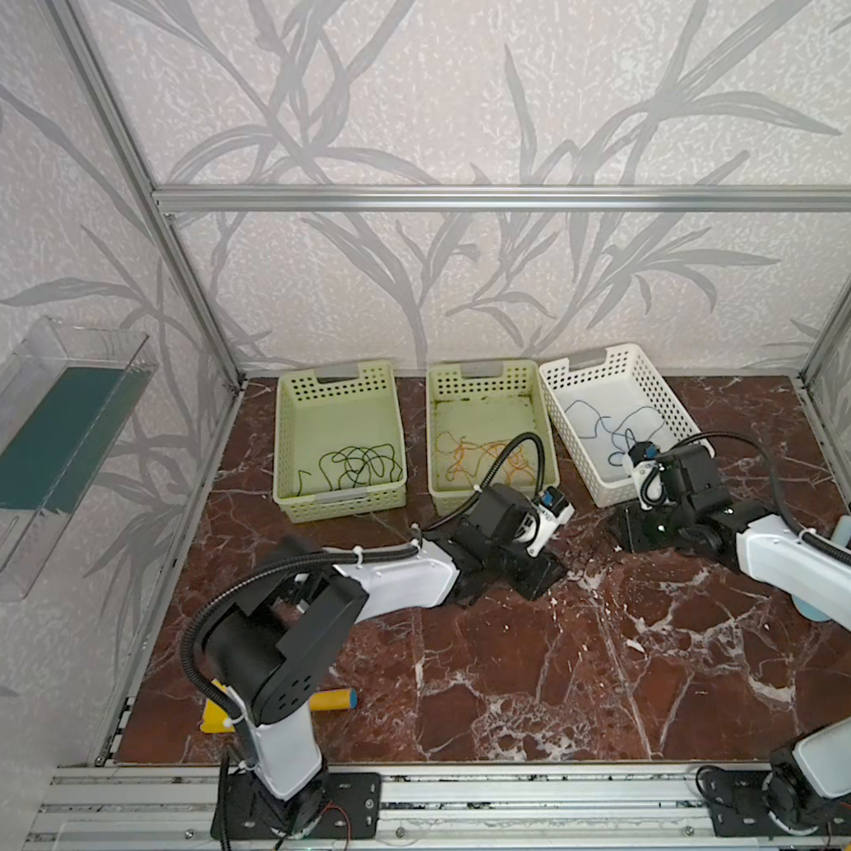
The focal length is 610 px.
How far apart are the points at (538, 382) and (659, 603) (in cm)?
43.2
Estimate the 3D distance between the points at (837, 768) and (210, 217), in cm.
113.8
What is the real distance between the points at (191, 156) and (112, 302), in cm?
25.3
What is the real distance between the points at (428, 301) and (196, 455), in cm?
52.8
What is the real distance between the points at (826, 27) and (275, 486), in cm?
102.8
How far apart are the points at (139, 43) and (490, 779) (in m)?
1.08
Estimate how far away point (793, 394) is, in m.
1.23
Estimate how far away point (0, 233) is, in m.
0.70
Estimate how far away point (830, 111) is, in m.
0.89
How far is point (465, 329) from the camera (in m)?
1.20
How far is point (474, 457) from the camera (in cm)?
110.5
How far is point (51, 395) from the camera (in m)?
0.76
